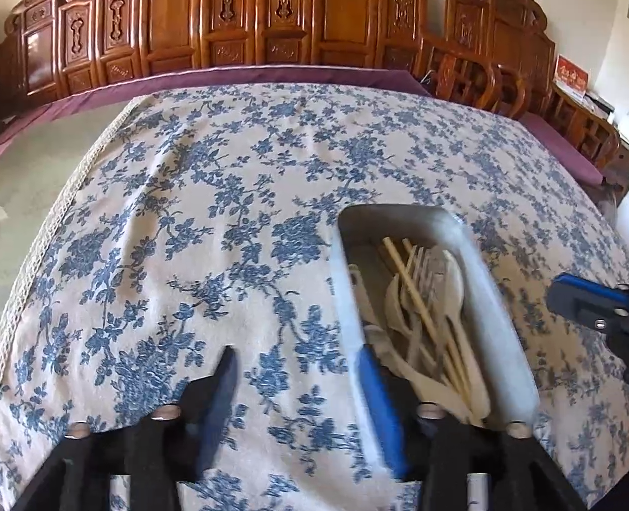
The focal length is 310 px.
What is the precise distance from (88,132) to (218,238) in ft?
1.423

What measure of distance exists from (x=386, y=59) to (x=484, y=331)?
126.4 centimetres

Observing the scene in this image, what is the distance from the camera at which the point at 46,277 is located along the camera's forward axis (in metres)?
0.239

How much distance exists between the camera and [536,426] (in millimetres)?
192

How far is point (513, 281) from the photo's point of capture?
0.296m

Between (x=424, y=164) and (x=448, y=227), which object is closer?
(x=448, y=227)

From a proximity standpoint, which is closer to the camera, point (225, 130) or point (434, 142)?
point (225, 130)

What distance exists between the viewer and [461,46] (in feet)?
3.484

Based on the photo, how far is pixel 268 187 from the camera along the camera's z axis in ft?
1.151

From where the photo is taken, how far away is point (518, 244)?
1.109ft

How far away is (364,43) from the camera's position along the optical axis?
3.467ft

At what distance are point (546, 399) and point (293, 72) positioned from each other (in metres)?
1.156

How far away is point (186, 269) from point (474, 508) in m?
0.317

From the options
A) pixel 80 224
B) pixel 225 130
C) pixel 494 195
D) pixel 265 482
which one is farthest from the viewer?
pixel 225 130

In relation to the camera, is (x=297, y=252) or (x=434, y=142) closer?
(x=297, y=252)

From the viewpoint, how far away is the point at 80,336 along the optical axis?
20.8cm

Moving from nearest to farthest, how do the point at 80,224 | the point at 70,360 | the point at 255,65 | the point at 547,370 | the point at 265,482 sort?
the point at 265,482 → the point at 70,360 → the point at 547,370 → the point at 80,224 → the point at 255,65

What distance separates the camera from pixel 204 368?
8.27 inches

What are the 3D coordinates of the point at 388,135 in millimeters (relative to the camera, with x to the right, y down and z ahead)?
(121, -196, 470)

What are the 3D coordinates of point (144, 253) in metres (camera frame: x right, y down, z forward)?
(-0.168, -0.004, 0.274)

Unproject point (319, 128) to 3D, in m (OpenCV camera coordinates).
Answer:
(0.010, -0.199, 0.458)

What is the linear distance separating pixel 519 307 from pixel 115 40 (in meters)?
1.562

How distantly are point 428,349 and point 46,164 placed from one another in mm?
638
